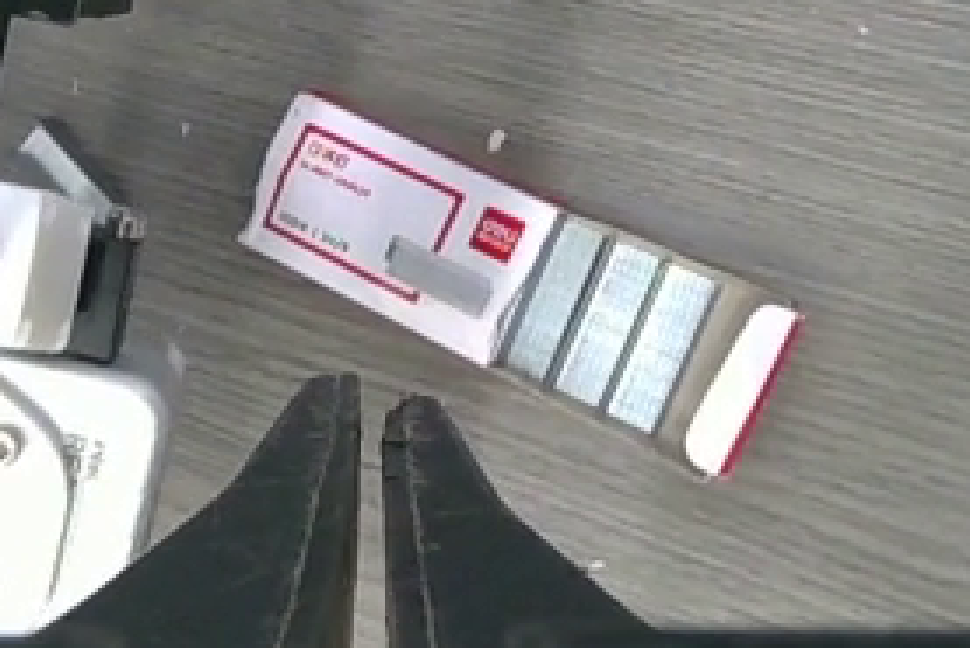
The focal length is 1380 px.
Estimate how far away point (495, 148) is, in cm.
31.2
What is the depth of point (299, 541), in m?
0.100
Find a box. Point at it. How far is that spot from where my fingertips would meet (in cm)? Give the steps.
Where the fingertips would meet: pixel (364, 423), depth ~ 14.9 cm
Box: pixel (590, 313), depth ~ 29.4 cm
Ahead = object depth - fingertip depth = 29.4 - 14.9 = 14.5 cm
Right of the fingertips ~ 4.5 cm
Down from the fingertips ~ -0.6 cm
Straight-line distance = sqrt(ahead**2 + right**2 + down**2) = sqrt(14.5**2 + 4.5**2 + (-0.6)**2) = 15.2 cm
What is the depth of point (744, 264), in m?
0.291
